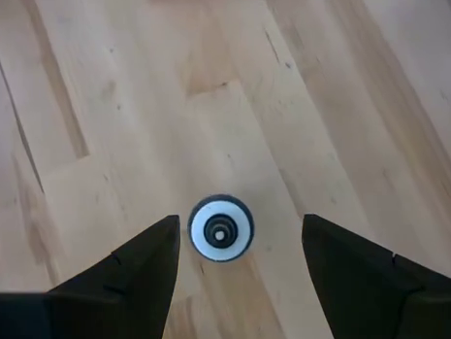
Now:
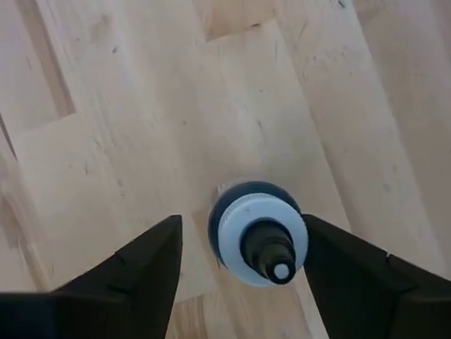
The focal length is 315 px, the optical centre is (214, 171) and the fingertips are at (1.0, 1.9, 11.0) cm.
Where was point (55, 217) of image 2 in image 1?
[73, 236]
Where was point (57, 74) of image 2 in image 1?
[76, 127]
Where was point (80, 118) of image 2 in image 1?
[92, 159]
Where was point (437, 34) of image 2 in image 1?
[362, 84]
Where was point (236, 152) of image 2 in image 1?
[211, 180]
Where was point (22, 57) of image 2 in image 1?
[50, 116]
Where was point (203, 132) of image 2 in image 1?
[185, 166]
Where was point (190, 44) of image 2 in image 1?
[175, 101]
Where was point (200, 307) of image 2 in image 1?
[188, 308]
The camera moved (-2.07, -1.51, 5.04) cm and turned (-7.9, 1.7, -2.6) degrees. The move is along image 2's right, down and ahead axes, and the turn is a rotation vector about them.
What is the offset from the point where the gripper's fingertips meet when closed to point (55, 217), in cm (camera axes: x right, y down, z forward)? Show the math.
In image 1: (73, 236)
Lens distortion: small
Corrected for the turn = (73, 236) rotated by (7.9, -1.7, 2.6) degrees = (62, 186)
Disparity in y = 186 - 217 = -31 px
Pixels from centre = 186 - 171 = 15 px
Depth = (focal length · move down - pixels from centre · move ahead) / disparity = (315 · (-1.51) - 15 · 5.04) / (-31) = (-475.65 - 75.6) / (-31) = -551.25 / (-31) = 17.8 cm
Right of the camera = (x - centre x) · depth / focal length = (55 - 214) · 17.8 / 315 = -9.0 cm
Down from the camera = (y - centre y) · depth / focal length = (217 - 171) · 17.8 / 315 = 2.6 cm
Offset = (right, down, depth) - fingertips = (-9.0, 2.6, 17.8) - (1.0, 1.9, 11.0) = (-10.0, 0.7, 6.8) cm
Between the fingers? no
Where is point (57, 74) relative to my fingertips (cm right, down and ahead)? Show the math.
In image 1: (76, 127)
Lens distortion: small
Corrected for the turn = (76, 127) rotated by (7.9, -1.7, 2.6) degrees = (63, 74)
Disparity in x = 63 - 57 = 6 px, too small to triangulate
Depth by eye ≈ 18.3 cm
Right of the camera = (x - centre x) · depth / focal length = (57 - 214) · 18.3 / 315 = -9.1 cm
Down from the camera = (y - centre y) · depth / focal length = (74 - 171) · 18.3 / 315 = -5.6 cm
Offset = (right, down, depth) - fingertips = (-9.1, -5.6, 18.3) - (1.0, 1.9, 11.0) = (-10.1, -7.5, 7.3) cm
Between the fingers? no
